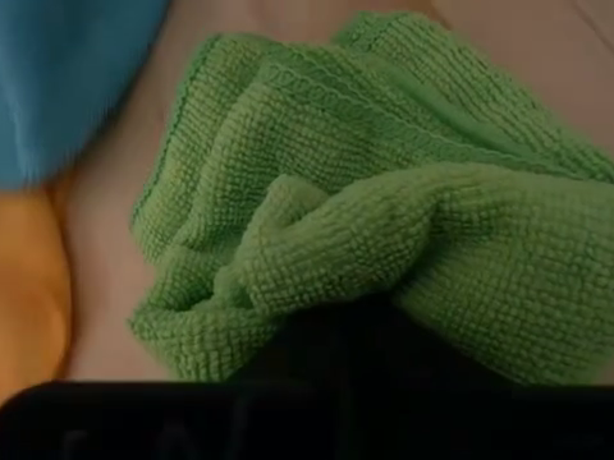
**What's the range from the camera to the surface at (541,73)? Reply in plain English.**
From the viewpoint of this photo, the surface at (541,73) is 10.9 cm away.

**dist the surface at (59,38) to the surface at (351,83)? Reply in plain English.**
The segment joining the surface at (59,38) and the surface at (351,83) has a length of 10.2 cm.

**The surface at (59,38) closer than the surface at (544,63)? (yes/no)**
no

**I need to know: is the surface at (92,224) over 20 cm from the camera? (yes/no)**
no

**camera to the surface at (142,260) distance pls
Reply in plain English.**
The distance from the camera to the surface at (142,260) is 13.4 cm.

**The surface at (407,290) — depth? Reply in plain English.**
In this image, the depth of the surface at (407,290) is roughly 9.1 cm.

